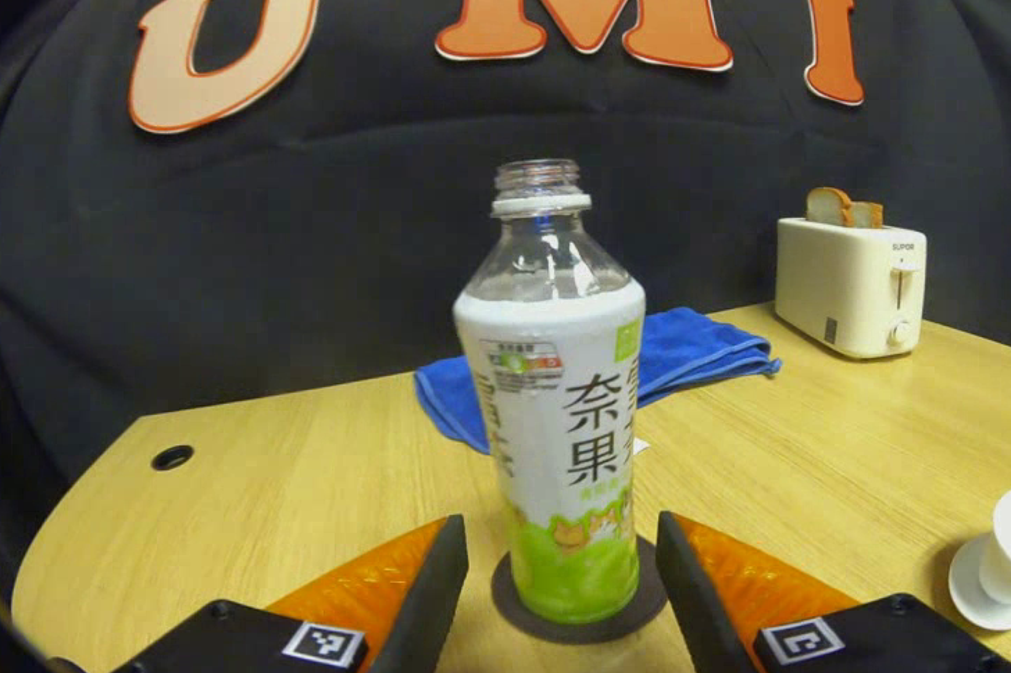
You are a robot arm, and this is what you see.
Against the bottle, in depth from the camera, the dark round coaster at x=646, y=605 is farther.
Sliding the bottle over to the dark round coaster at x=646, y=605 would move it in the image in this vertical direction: down.
